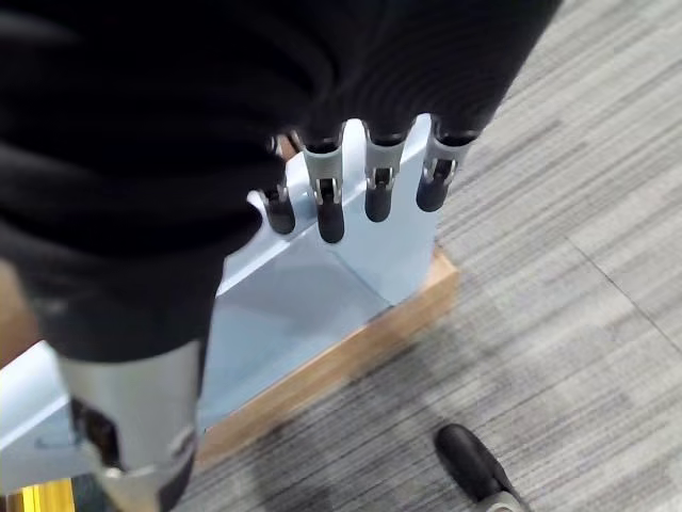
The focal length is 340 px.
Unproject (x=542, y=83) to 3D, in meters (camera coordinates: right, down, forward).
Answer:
(0.445, -0.387, 0.687)

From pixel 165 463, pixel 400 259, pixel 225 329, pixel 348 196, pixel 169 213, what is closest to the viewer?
pixel 169 213

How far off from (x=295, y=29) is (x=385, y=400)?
614 mm

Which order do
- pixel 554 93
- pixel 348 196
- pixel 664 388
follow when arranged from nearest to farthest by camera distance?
pixel 348 196 → pixel 664 388 → pixel 554 93

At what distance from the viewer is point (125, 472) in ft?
0.407

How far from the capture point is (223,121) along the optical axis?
5.7 cm

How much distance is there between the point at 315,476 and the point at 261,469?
0.339ft

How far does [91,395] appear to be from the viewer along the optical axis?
94 mm

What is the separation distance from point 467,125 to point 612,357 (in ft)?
2.010

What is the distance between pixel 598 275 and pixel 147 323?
69.4 cm

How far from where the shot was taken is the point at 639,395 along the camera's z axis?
1.639 ft

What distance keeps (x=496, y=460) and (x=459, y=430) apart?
0.210 feet

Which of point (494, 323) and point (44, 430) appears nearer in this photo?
point (44, 430)

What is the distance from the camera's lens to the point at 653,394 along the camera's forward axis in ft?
1.622

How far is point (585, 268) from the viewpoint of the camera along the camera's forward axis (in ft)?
1.871

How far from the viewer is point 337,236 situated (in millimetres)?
199

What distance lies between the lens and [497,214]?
637 millimetres

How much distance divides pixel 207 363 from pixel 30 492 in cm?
41.2

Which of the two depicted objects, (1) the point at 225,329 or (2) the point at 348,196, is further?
(1) the point at 225,329

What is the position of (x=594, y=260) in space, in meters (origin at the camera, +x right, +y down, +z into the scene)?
(0.455, -0.020, 0.570)

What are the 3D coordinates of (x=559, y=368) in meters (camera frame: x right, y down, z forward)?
(0.376, 0.153, 0.540)

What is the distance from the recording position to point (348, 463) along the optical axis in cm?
57.8

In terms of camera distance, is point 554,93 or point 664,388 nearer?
point 664,388
